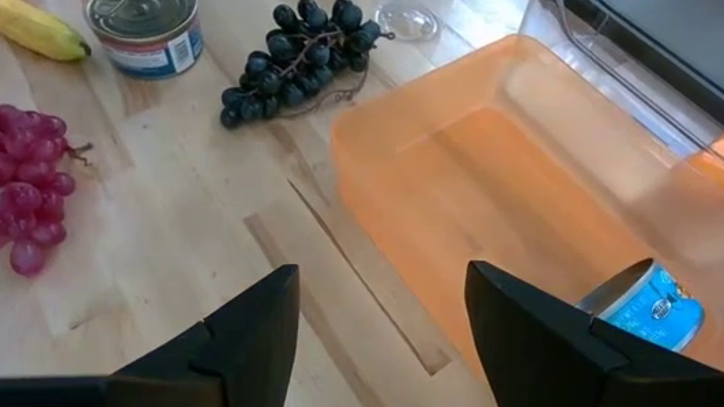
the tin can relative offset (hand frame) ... left 0.17 m, up 0.07 m, forward 0.27 m
